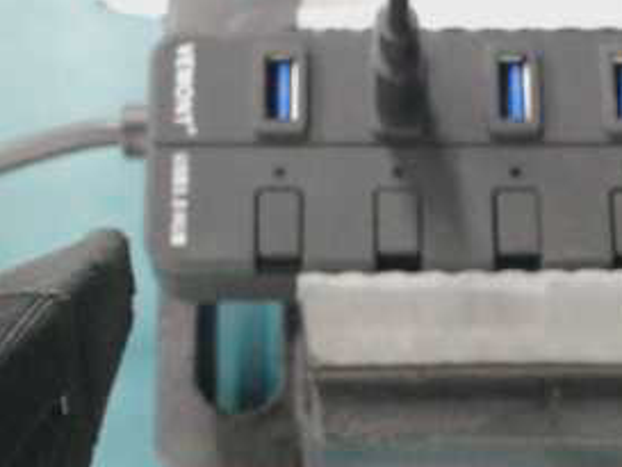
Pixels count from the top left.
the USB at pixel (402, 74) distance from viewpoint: 0.243 meters
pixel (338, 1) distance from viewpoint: 0.271 meters
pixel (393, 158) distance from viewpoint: 0.259 meters
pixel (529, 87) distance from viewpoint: 0.262 meters
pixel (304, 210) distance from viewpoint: 0.256 meters
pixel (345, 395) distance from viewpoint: 0.254 meters
